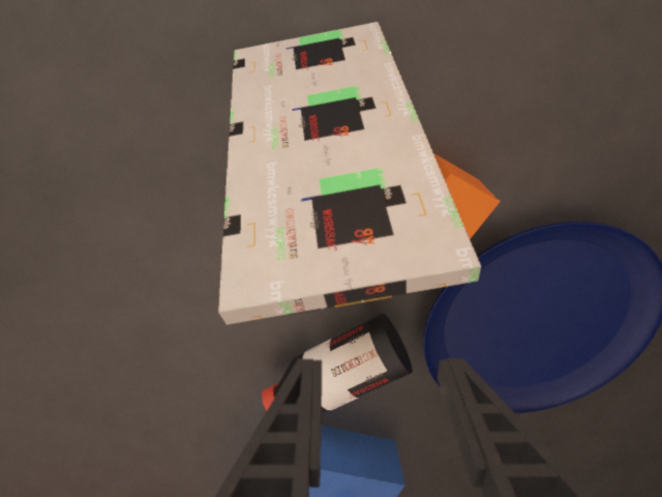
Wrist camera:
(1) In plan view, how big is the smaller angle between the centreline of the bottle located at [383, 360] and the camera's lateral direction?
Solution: About 31°.
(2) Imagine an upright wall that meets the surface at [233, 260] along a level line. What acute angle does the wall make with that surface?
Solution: About 20°.
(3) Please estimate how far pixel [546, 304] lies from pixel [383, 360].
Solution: About 18.3 cm.
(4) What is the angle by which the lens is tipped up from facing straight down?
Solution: About 30°.
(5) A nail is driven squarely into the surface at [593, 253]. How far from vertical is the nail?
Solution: About 0°.
